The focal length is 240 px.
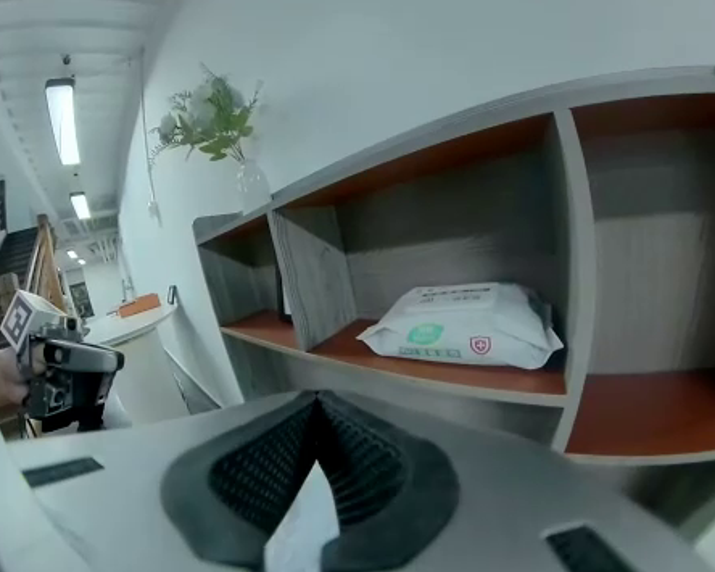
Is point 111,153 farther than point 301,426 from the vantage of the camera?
Yes

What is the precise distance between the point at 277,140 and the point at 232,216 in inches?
8.93

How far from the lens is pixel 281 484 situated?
0.240ft

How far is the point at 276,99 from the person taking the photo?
0.391 metres

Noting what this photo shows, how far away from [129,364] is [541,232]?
4.235ft

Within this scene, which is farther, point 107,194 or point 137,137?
point 107,194

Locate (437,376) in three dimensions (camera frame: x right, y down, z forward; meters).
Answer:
(0.079, 0.088, 0.235)

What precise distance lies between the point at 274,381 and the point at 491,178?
66.9cm

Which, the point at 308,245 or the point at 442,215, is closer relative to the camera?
the point at 442,215

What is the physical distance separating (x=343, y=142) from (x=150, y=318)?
115.3cm

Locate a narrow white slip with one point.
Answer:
(298, 561)

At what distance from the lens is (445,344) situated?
232 mm

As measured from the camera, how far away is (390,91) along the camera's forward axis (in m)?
0.281

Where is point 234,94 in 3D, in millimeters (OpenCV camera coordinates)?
(-230, -377, 354)

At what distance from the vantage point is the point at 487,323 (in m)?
0.216

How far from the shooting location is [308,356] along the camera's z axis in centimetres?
33.6

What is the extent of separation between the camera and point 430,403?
0.401 meters

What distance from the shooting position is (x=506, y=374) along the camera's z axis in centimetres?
20.9
